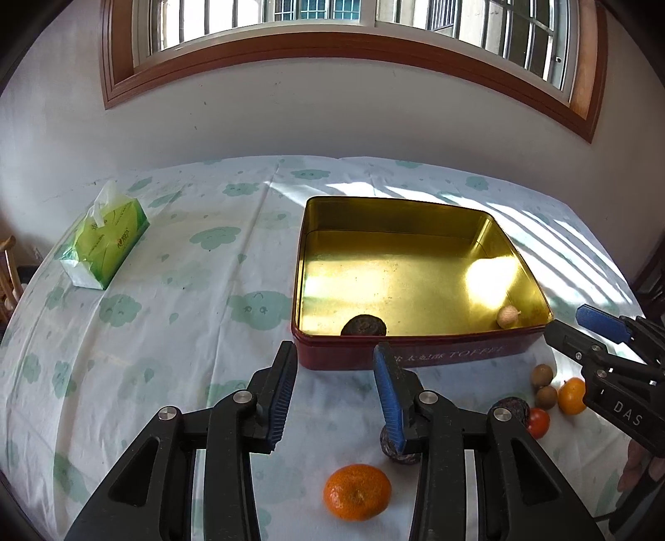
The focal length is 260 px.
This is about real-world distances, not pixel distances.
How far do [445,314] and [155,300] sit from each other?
30.4cm

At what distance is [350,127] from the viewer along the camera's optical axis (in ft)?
1.764

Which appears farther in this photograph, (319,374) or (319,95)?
(319,95)

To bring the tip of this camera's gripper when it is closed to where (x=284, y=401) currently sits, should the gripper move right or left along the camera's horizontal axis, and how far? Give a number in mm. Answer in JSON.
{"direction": "left", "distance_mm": 17}

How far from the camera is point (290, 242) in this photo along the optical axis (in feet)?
0.972

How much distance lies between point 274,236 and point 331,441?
23.4 centimetres

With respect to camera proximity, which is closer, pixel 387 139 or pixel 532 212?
pixel 532 212

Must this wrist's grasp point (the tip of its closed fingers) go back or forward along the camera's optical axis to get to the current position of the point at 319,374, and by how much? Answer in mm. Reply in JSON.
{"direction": "forward", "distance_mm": 62}

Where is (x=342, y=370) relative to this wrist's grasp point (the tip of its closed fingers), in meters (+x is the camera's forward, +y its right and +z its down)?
(0.064, 0.007, 0.036)

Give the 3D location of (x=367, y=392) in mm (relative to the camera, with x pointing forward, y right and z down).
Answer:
(183, 26, 85)

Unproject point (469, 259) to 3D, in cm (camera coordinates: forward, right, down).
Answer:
(29.1, 17.1, -2.7)

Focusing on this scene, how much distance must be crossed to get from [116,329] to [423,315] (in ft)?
1.058

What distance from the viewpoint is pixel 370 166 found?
1.476 feet

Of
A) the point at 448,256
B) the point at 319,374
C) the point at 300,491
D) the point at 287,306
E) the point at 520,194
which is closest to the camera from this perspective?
the point at 300,491

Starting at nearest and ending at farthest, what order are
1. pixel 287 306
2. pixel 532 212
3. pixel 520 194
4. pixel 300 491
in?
pixel 300 491 < pixel 287 306 < pixel 532 212 < pixel 520 194

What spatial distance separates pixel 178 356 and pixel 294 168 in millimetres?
375

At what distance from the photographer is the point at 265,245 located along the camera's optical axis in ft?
0.957

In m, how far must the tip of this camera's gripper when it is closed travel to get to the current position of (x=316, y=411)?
0.075

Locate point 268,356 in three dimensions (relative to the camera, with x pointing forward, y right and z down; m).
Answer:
(0.200, -0.054, 0.062)

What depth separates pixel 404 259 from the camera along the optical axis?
28.4 cm

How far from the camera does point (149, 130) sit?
1.627 ft

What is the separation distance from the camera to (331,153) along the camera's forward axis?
588 millimetres

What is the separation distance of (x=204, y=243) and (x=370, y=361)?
9.61 inches

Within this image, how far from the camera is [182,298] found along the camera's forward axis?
0.233 m

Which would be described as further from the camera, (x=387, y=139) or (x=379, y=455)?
(x=387, y=139)

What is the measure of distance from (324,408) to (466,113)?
69.1 centimetres

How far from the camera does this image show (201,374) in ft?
0.599
